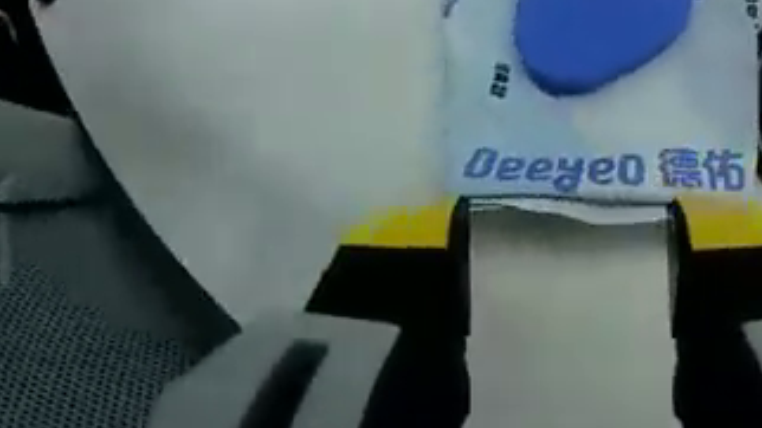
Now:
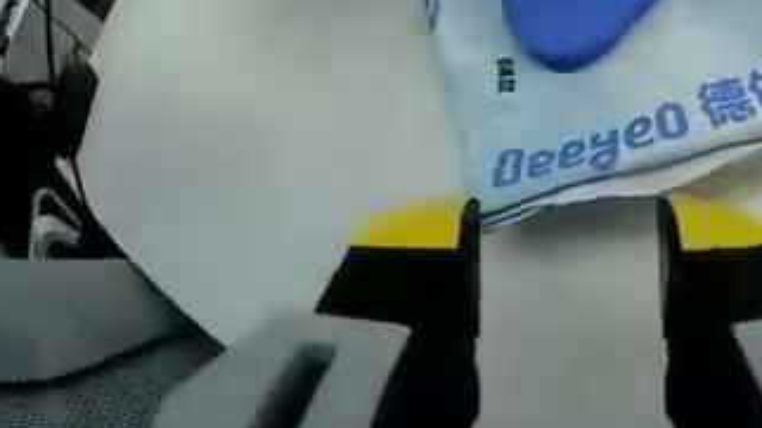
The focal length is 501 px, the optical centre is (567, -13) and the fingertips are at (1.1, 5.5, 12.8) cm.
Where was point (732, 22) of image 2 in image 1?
[706, 101]
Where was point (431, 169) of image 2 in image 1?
[407, 143]
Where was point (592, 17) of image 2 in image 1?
[590, 56]
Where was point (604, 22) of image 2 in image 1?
[599, 64]
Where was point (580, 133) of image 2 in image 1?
[551, 154]
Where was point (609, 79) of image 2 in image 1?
[588, 115]
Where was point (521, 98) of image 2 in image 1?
[508, 105]
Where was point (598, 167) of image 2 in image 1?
[560, 188]
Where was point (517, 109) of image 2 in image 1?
[501, 114]
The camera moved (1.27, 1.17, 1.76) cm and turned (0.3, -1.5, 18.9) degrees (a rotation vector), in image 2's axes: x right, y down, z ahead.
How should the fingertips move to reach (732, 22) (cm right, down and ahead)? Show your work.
Match in image 1: (706, 101)
Lens distortion: too large to triangulate
Estimated depth ≈ 14.3 cm
Right of the camera ≈ 4.9 cm
Down from the camera ≈ 1.1 cm
Offset = (right, down, depth) - fingertips = (4.9, 1.1, 14.3) - (1.1, 5.5, 12.8) = (3.8, -4.4, 1.5) cm
Is that point where the fingertips would close? no
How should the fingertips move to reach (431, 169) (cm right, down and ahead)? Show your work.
Match in image 1: (407, 143)
Lens distortion: significant, but it mostly cancels in the depth
Without the rotation = (407, 143) rotated by (-0.3, 1.5, -18.9) degrees = (480, 186)
Shift in x = 480 - 431 = 49 px
Pixels from centre = 480 - 567 = -87 px
Depth = (focal length × move right - pixels from centre × move ahead) / shift = (501 × 1.27 - (-87) × 1.76) / 49 = (636.27 - (-153.12)) / 49 = 789.39 / 49 = 16.1 cm
Right of the camera ≈ -4.7 cm
Down from the camera ≈ 6.3 cm
Offset = (right, down, depth) - fingertips = (-4.7, 6.3, 16.1) - (1.1, 5.5, 12.8) = (-5.8, 0.8, 3.3) cm
Is that point where the fingertips would close? no
